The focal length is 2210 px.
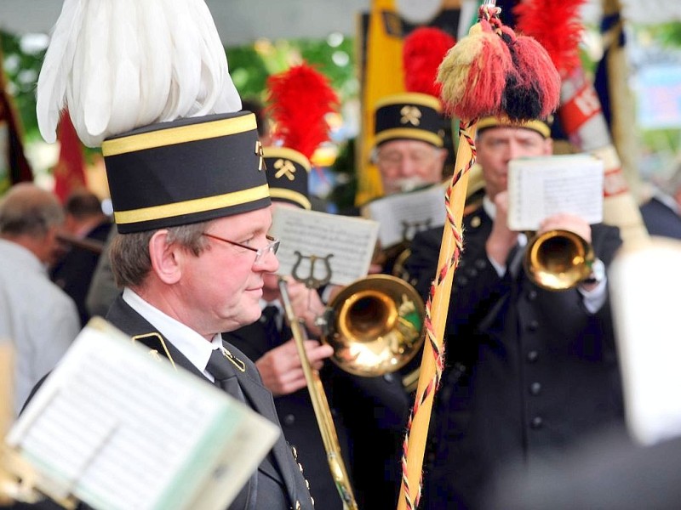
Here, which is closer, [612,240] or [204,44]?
[204,44]

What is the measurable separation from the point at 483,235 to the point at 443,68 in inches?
170

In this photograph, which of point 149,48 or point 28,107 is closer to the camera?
point 149,48

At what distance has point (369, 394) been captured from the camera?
9.10 metres

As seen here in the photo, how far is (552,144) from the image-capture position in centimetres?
1166

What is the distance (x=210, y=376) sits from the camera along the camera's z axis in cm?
579

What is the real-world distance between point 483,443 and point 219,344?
12.7 feet

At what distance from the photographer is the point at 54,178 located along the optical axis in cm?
1962

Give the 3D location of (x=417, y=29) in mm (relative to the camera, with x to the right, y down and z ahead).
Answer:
(478, -1403, 13727)

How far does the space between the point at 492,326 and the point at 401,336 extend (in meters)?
0.63

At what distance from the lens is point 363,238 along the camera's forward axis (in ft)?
29.7

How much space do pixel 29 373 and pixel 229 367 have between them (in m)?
5.20

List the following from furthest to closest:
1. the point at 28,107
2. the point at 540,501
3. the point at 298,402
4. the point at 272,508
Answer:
the point at 28,107 → the point at 298,402 → the point at 272,508 → the point at 540,501

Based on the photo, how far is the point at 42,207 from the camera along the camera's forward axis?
1319 centimetres

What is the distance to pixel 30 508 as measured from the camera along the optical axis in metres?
4.65

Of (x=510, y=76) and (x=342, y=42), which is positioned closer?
(x=510, y=76)

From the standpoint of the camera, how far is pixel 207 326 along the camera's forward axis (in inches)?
230

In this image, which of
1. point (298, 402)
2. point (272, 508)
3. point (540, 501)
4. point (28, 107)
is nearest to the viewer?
point (540, 501)

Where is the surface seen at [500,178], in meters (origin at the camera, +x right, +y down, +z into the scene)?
(0.73, -0.35, 10.02)

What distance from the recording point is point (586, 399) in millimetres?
9687

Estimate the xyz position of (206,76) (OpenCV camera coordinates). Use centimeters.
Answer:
(-37, -50, 612)

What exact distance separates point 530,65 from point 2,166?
10297 millimetres

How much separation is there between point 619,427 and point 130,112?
2071mm
